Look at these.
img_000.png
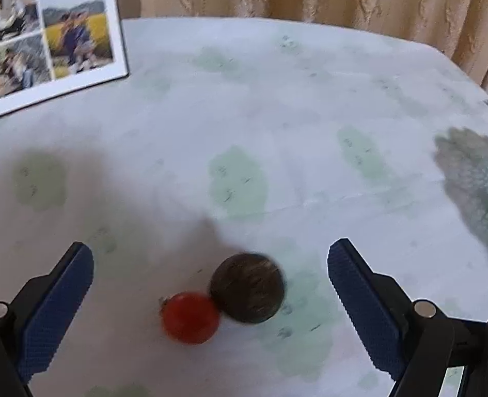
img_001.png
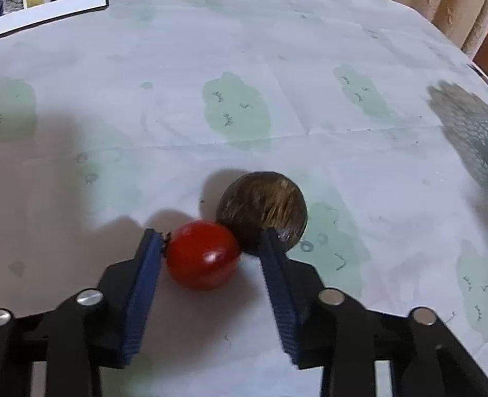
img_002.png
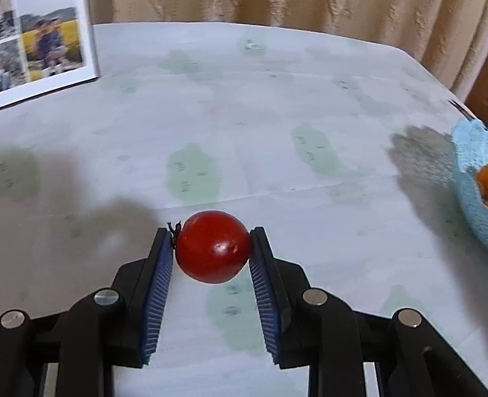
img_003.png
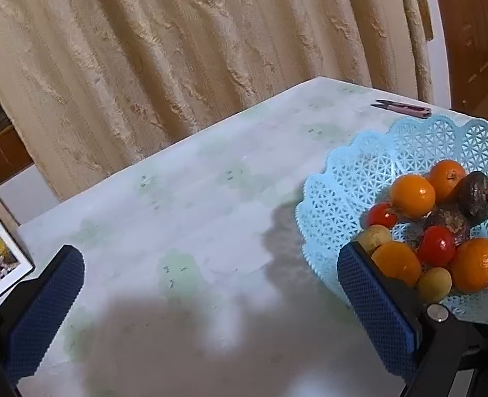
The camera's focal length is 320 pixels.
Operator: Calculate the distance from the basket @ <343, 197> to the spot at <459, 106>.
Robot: A string stretched from the basket @ <343, 197> to the spot at <459, 106> would measure 1600 mm.
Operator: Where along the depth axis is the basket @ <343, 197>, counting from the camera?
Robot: In this image, the depth of the basket @ <343, 197> is roughly 273 mm.
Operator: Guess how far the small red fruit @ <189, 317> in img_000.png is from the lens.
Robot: The depth of the small red fruit @ <189, 317> in img_000.png is 145 mm.
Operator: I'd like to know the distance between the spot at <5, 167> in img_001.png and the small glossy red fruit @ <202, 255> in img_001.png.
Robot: Measured in 3D, the distance from the spot at <5, 167> in img_001.png to the small glossy red fruit @ <202, 255> in img_001.png is 117 mm.
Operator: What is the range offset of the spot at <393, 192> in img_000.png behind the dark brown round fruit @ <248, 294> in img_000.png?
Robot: The spot at <393, 192> in img_000.png is farther from the camera than the dark brown round fruit @ <248, 294> in img_000.png by 95 mm.
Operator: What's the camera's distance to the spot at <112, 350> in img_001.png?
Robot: Relative to the camera, the spot at <112, 350> in img_001.png sits at a depth of 65 mm.
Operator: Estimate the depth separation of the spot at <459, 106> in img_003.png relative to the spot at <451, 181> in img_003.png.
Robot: Along the optical axis, the spot at <459, 106> in img_003.png is offset behind the spot at <451, 181> in img_003.png by 1141 mm.
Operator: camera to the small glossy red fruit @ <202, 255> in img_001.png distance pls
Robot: From where the picture was taken, the small glossy red fruit @ <202, 255> in img_001.png is about 114 mm away.
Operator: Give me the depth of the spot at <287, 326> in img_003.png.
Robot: The depth of the spot at <287, 326> in img_003.png is 225 mm.
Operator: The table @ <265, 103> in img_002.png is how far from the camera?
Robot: The table @ <265, 103> in img_002.png has a depth from the camera of 335 mm.
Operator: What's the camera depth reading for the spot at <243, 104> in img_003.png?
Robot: From where the picture was taken, the spot at <243, 104> in img_003.png is about 714 mm away.
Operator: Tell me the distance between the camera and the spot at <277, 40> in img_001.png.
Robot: The scene depth at the spot at <277, 40> in img_001.png is 265 mm.
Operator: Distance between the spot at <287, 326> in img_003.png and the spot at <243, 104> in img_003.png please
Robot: The Euclidean distance from the spot at <287, 326> in img_003.png to the spot at <243, 104> in img_003.png measures 582 mm.
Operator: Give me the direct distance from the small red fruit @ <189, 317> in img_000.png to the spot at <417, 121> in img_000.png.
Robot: The distance from the small red fruit @ <189, 317> in img_000.png to the spot at <417, 121> in img_000.png is 326 mm.
